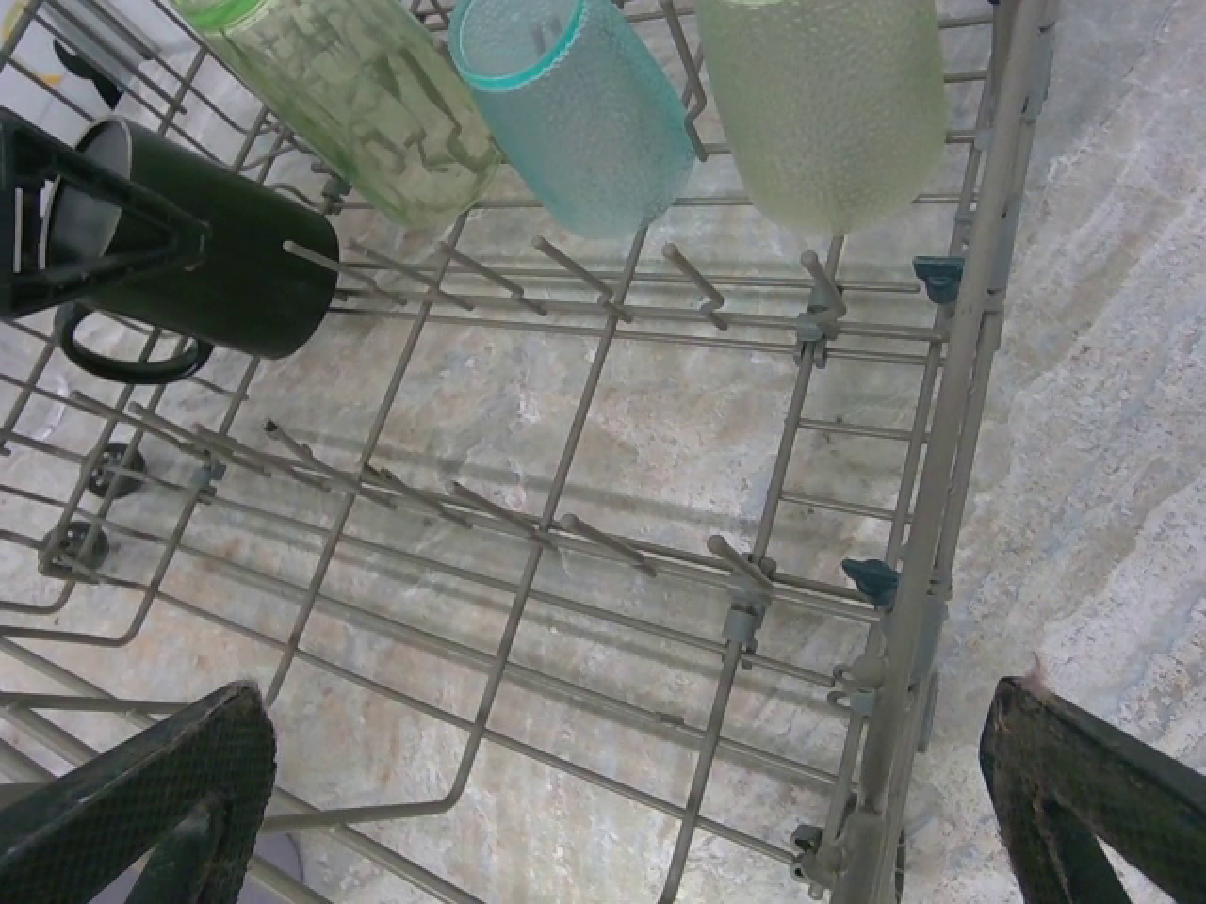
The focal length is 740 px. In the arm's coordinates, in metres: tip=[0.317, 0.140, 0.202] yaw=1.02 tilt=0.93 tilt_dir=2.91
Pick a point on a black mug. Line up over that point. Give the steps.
Black mug: at (164, 240)
Going straight down, the gripper lands at: (838, 755)
Gap right in the image ≈ -0.217 m
Gap up in the image ≈ 0.188 m
Image right, in the arm's axes = (cos(yaw), sin(yaw)) = (cos(1.02), sin(1.02)) = (0.523, 0.852)
Image up, in the arm's axes = (-sin(yaw), cos(yaw)) = (-0.852, 0.523)
Move = gap right * image right + gap up * image up = -0.217 * (0.523, 0.852) + 0.188 * (-0.852, 0.523) = (-0.274, -0.087) m
Goal = tip + move = (0.317, 0.140) + (-0.274, -0.087) = (0.043, 0.053) m
Length of the move = sqrt((-0.274)^2 + (-0.087)^2) = 0.287 m
Lined up before the move (within 0.02 m)? 0.287 >= 0.02, so no
